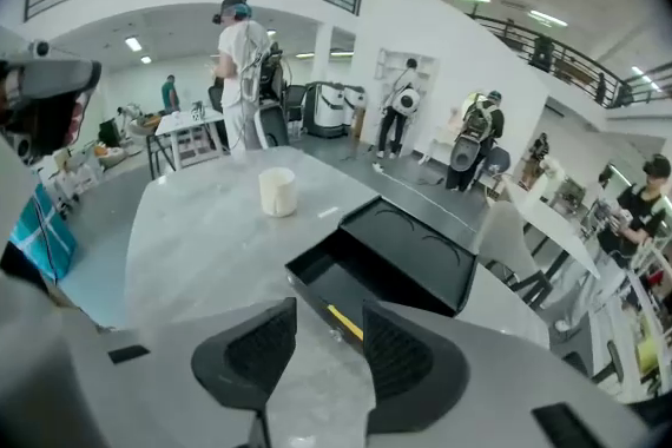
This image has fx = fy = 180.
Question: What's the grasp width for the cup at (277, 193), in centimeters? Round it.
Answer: 8

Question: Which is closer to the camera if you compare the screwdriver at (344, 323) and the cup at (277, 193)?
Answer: screwdriver

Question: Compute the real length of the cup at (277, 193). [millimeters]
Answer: 119

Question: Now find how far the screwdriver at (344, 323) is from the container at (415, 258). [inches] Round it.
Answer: 6

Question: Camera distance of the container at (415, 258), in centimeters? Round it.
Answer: 28

